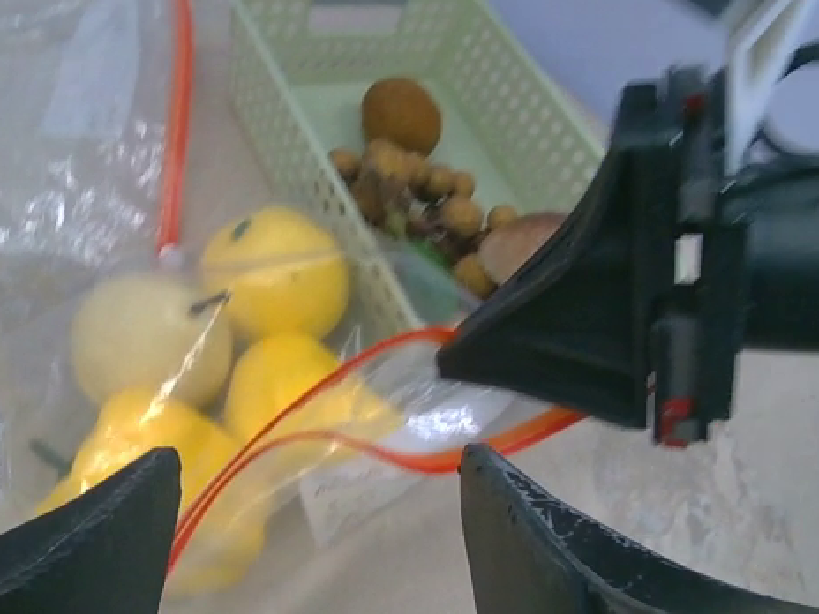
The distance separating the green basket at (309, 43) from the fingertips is 434 mm.
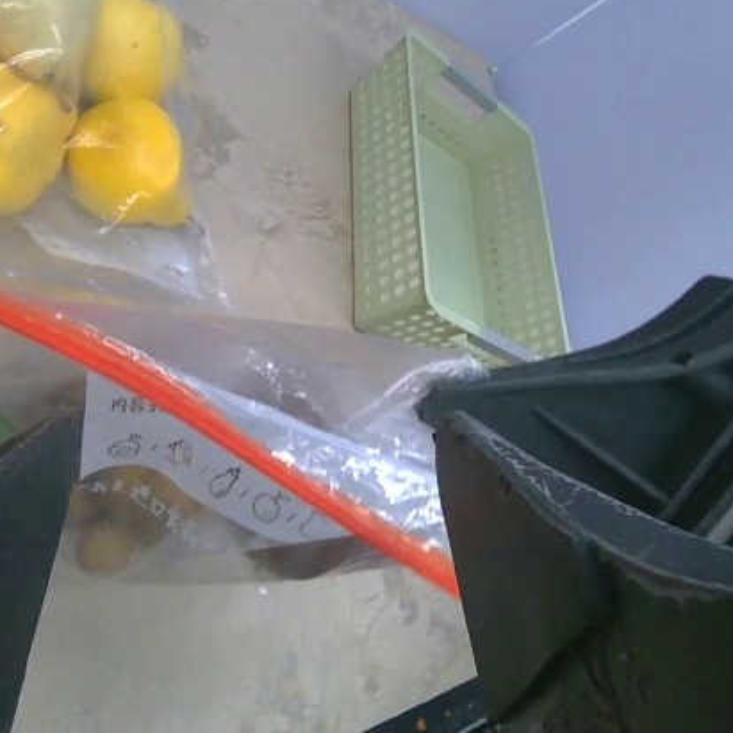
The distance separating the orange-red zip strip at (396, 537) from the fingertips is 61 mm.
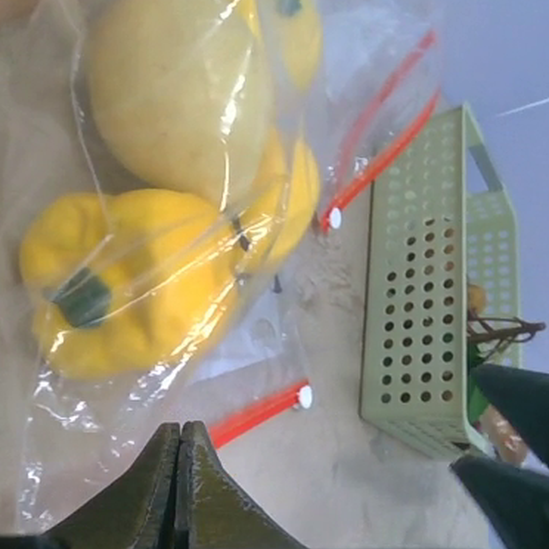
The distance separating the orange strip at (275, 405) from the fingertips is 211 mm.
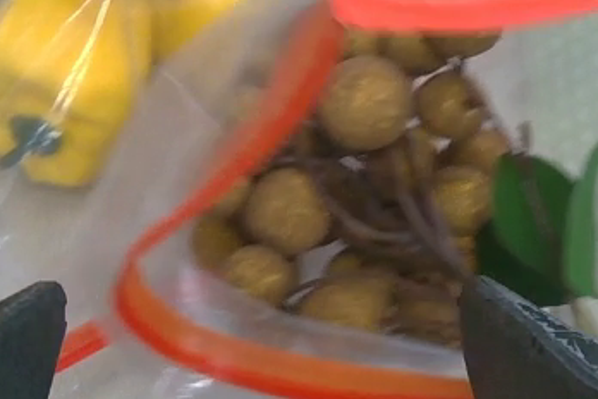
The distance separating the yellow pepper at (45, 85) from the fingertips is 144 mm.
